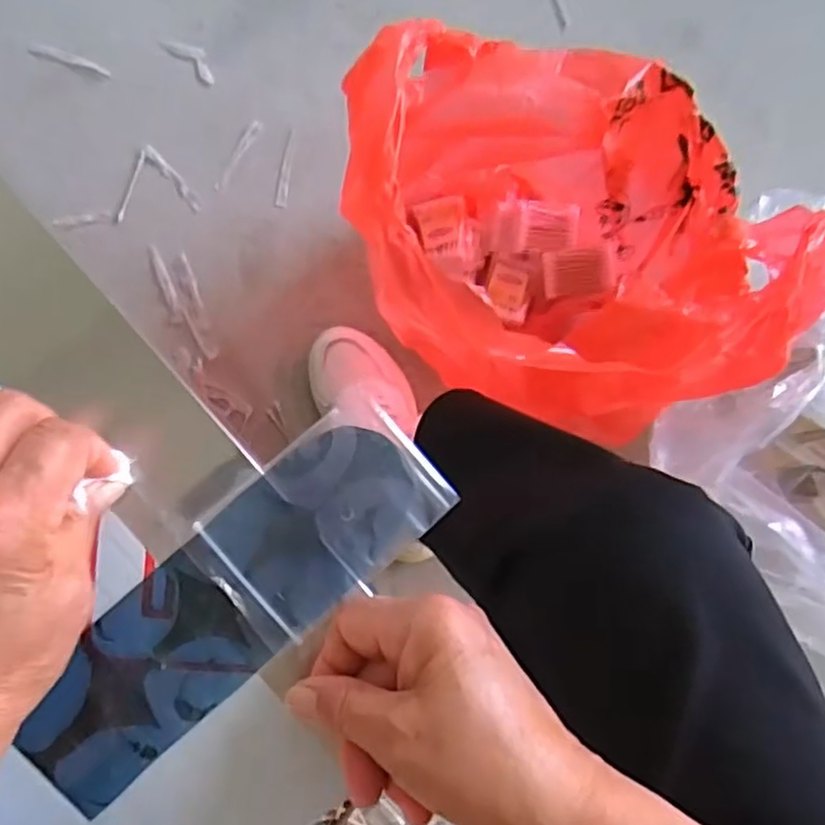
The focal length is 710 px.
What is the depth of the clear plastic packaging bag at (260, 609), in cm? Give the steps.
Endpoints: (34, 768), (410, 445)
Real size ≈ 21.2 cm
Apparent size = √((410 − 34)² + (768 − 445)²) = 496 px
Distance from the camera = focal length × real size / apparent size = 710 × 21.2 / 496 = 30.3 cm
